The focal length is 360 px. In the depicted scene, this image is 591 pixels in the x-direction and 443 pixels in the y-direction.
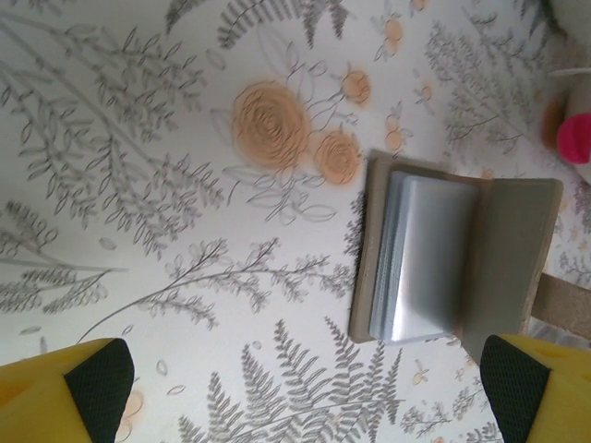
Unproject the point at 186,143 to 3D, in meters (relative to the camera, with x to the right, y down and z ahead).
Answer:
(-0.045, -0.031, 0.143)

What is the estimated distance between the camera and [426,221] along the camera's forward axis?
0.661ft

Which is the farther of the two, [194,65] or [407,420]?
[407,420]

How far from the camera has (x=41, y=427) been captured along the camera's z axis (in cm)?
6.4

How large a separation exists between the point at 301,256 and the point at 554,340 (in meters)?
0.308

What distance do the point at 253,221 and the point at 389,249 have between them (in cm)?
7.9

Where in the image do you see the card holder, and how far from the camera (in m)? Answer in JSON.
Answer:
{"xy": [507, 241], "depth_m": 0.200}

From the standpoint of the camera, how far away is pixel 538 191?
0.610 ft

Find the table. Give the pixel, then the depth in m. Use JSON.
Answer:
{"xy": [139, 138], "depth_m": 0.133}

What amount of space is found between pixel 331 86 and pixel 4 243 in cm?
14.9

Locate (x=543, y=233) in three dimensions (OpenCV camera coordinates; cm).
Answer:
(12.4, 0.6, 18.0)

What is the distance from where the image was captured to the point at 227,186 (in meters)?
0.154

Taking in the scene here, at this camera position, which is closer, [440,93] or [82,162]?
[82,162]

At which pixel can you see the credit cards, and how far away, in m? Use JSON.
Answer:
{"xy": [430, 258], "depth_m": 0.207}

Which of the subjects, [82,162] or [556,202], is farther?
[556,202]

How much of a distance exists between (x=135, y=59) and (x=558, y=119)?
35.6 centimetres

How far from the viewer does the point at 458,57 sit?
0.774 feet

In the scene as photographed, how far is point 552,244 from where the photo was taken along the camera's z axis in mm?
339

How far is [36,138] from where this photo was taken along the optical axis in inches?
4.57

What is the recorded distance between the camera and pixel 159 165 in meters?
0.138
